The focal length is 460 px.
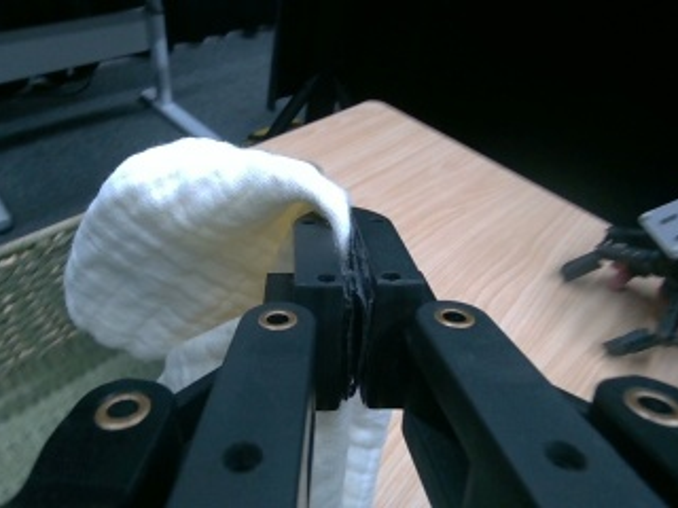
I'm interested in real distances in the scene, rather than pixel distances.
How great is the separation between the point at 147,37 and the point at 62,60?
336 mm

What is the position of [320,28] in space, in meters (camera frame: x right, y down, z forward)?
(-0.062, -0.754, 1.530)

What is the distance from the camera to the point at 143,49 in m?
1.716

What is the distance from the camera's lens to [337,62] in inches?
64.81

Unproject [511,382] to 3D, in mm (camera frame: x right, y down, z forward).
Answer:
(23, 17, 63)

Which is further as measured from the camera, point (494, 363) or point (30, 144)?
point (30, 144)

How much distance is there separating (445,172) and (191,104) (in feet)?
5.374

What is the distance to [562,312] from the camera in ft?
1.635

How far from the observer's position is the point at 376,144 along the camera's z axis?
26.95 inches

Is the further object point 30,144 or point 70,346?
point 30,144

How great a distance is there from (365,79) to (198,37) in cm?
125.9

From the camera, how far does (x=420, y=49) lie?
1.388m

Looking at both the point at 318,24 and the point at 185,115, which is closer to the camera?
the point at 318,24

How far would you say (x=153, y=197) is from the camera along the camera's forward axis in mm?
116

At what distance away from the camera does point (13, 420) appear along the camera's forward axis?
31.7 centimetres

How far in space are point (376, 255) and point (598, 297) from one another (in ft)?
1.687

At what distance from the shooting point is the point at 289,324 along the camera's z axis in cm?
7.5

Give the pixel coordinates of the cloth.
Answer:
(198, 238)
